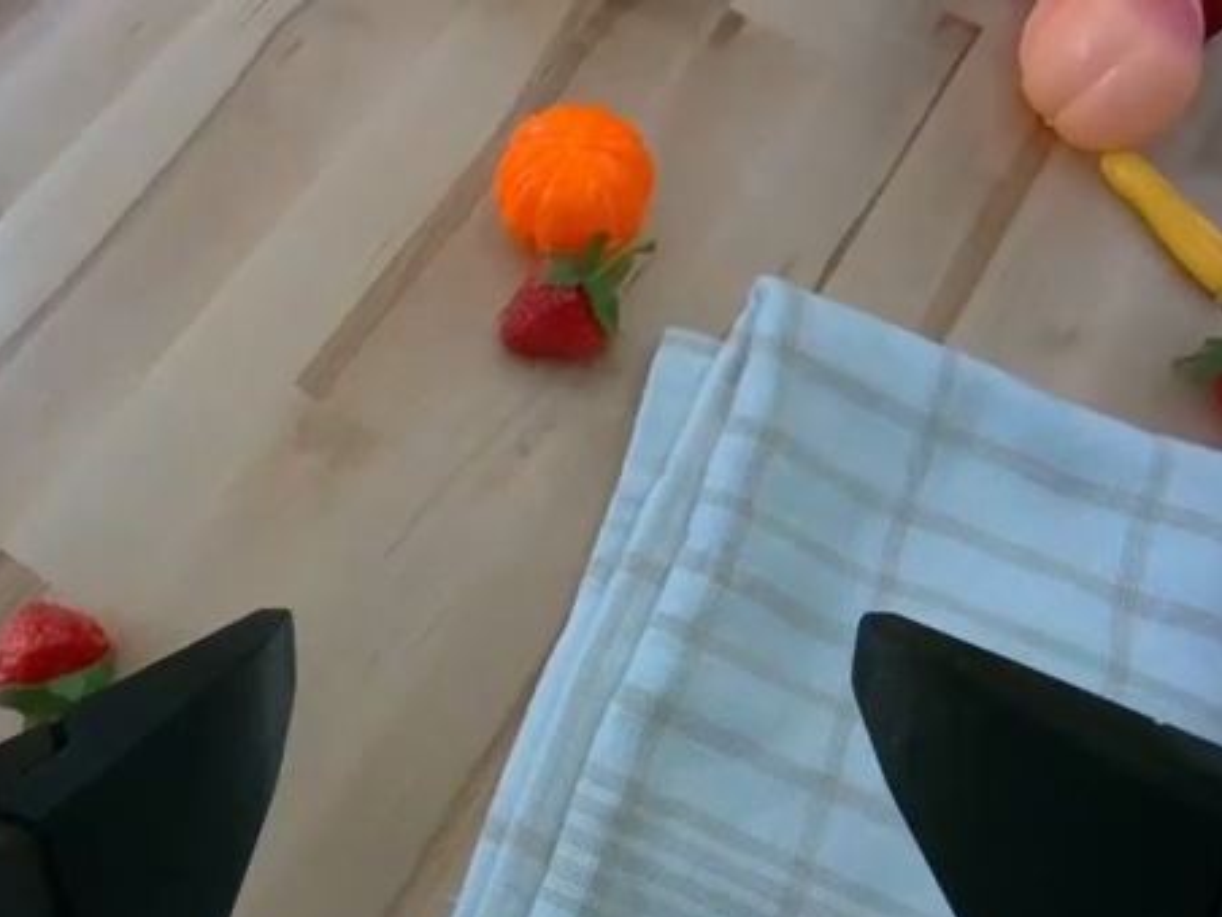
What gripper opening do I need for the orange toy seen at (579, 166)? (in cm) To fit around the orange toy seen at (579, 166), the fingers should spread 5.1cm.
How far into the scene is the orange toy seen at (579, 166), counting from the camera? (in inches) Measured from the camera, the orange toy seen at (579, 166) is 11.0in away.
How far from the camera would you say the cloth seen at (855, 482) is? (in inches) The cloth seen at (855, 482) appears at a camera distance of 9.7in.
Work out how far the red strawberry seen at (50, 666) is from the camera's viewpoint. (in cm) Along the camera's viewing axis, the red strawberry seen at (50, 666) is 24.3cm out.
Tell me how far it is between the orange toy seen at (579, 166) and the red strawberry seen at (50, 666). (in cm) As the crow flies, the orange toy seen at (579, 166) to the red strawberry seen at (50, 666) is 21.8cm.
